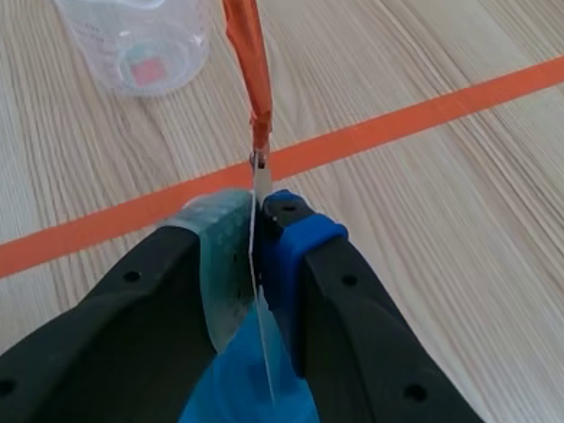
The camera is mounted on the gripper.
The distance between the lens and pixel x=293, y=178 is 32.7 centimeters.
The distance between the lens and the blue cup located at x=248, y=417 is 25.4 centimeters.
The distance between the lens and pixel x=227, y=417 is 25.5 centimeters.
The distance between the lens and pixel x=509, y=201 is 31.6 centimeters.
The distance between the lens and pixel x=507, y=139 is 33.8 centimeters.
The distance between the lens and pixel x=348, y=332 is 7.7 centimeters.
